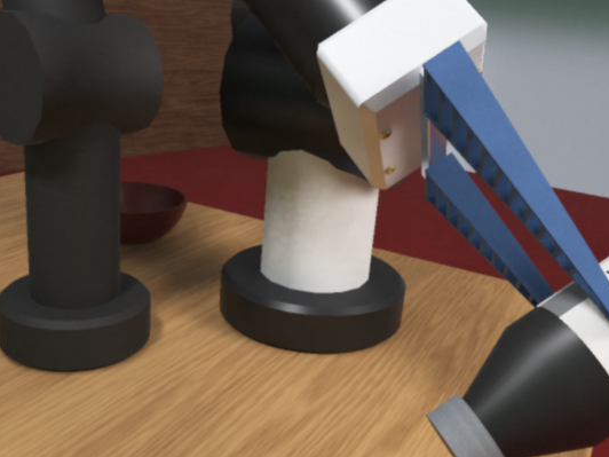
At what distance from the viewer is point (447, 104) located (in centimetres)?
24.5

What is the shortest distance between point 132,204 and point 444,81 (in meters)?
0.537

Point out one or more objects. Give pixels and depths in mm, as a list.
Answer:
- bottle (570, 368): 230 mm

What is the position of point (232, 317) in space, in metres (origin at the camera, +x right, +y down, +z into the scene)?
(-0.051, 0.063, 0.519)

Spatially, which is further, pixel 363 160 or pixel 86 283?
pixel 86 283

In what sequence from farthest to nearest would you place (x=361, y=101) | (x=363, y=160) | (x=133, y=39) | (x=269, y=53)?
(x=269, y=53) > (x=133, y=39) > (x=363, y=160) > (x=361, y=101)

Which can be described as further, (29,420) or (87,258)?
(87,258)

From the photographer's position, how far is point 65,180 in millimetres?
429

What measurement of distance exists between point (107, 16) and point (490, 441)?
330 mm

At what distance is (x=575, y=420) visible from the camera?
230mm

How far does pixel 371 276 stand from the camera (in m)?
0.550

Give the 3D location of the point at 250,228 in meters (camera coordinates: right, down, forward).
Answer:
(-0.055, 0.000, 0.743)

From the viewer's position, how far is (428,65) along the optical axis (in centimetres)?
23.2

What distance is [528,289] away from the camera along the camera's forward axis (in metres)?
0.290

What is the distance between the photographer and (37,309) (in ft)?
1.480

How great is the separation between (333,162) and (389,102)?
0.225 m

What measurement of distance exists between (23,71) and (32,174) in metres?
0.066

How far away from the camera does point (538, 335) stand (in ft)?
0.786
